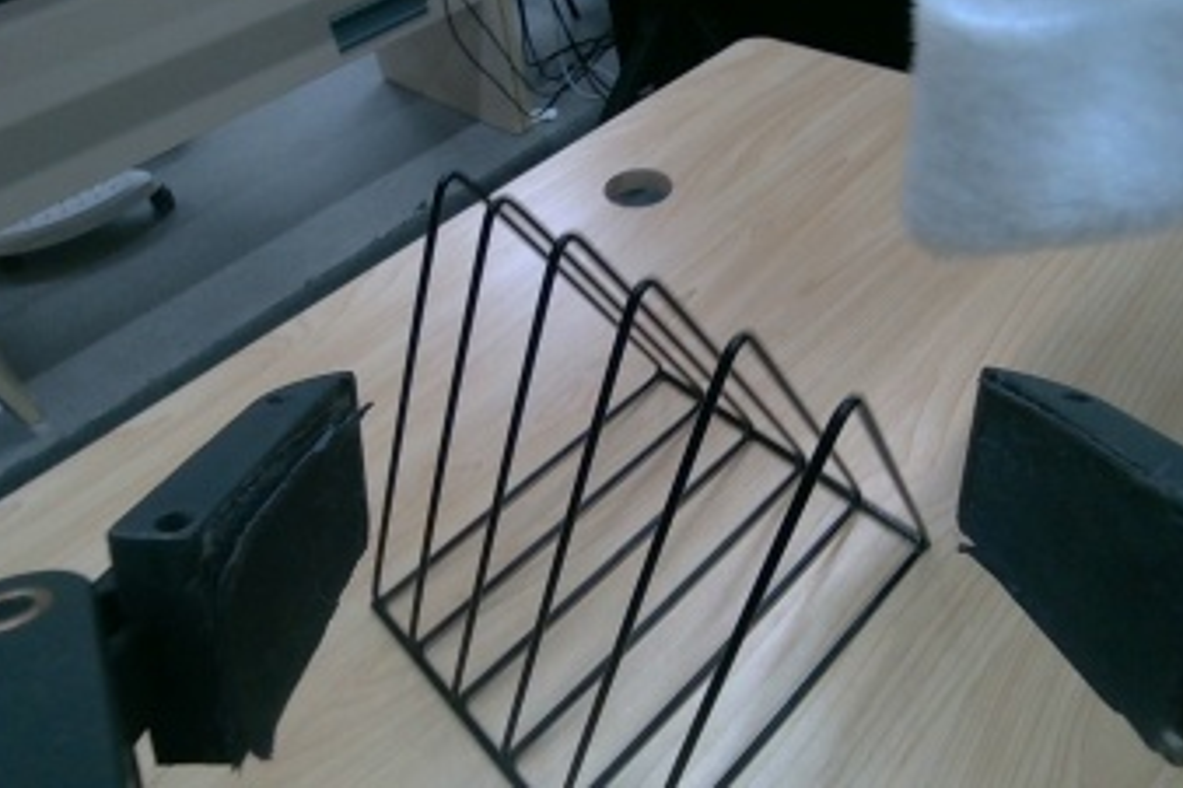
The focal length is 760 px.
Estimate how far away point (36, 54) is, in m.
1.081
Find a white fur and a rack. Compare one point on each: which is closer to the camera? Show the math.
White fur: pixel (1118, 64), depth: about 20.7 cm
Rack: pixel (579, 614), depth: about 32.8 cm
Depths: 20.7 < 32.8
Closer: white fur
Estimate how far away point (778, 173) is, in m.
0.539
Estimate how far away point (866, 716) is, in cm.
28.7
